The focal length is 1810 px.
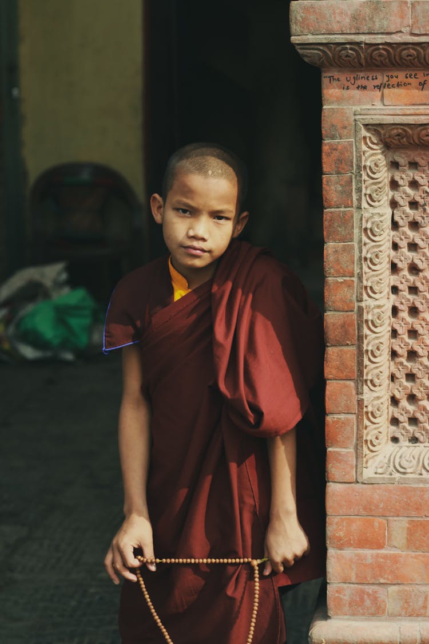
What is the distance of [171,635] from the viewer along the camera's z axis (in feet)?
14.8

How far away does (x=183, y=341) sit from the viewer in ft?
14.1

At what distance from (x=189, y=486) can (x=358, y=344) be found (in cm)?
55

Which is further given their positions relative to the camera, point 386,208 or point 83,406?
point 83,406

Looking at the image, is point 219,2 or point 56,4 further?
point 219,2

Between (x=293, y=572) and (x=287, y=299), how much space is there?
0.68 meters

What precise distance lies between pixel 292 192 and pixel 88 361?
20.7ft

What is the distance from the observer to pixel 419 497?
14.1 feet

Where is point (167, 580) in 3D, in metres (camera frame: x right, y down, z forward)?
(-0.12, 0.65, 4.55)

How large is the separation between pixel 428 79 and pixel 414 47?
0.10m

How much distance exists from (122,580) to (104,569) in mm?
141

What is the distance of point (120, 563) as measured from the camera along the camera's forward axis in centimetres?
449

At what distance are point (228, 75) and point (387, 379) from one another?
15602mm

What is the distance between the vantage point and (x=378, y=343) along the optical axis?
4.21 meters

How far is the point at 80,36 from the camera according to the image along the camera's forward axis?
618 inches

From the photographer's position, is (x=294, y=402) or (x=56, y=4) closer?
(x=294, y=402)

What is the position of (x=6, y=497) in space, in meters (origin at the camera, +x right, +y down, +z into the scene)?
(-1.02, 0.86, 8.87)

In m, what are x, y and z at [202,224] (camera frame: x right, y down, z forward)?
(-0.03, -0.23, 4.21)

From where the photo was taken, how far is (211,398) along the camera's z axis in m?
4.28

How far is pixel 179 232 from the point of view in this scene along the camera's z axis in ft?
13.9

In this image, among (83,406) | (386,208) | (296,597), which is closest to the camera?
(386,208)

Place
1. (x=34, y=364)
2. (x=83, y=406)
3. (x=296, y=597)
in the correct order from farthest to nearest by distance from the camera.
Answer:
(x=34, y=364)
(x=83, y=406)
(x=296, y=597)

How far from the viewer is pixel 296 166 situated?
65.9 ft
